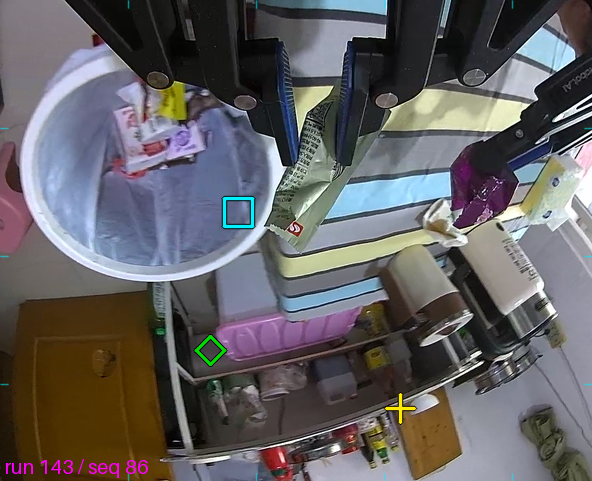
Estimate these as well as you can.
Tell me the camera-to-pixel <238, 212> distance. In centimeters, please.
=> 30.3 centimeters
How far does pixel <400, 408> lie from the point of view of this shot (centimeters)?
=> 111.9 centimeters
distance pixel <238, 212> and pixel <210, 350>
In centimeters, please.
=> 122.1 centimeters
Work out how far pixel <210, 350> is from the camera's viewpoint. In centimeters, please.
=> 131.3 centimeters
